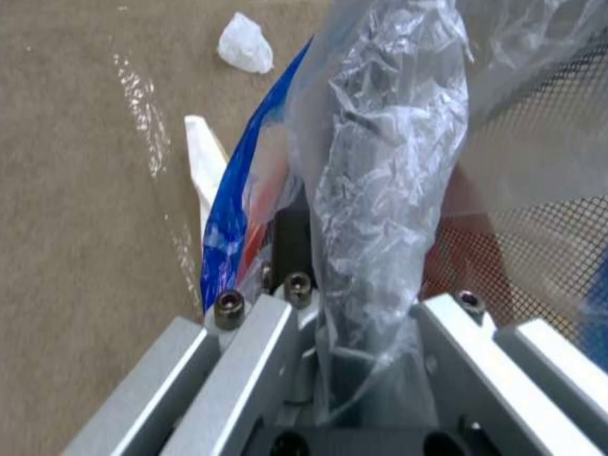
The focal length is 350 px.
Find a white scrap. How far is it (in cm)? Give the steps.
Pixel: (244, 48)
Opposite edges: (224, 31), (272, 62)
Size in the image = sqrt((272 - 224)^2 + (62 - 31)^2) = 57 px
Actual size: about 9.6 cm
Distance = focal length * actual size / size in the image = 350 * 9.6 / 57 = 58.9 cm
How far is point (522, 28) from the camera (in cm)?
13.0
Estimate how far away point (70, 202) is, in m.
0.423
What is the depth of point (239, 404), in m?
0.065
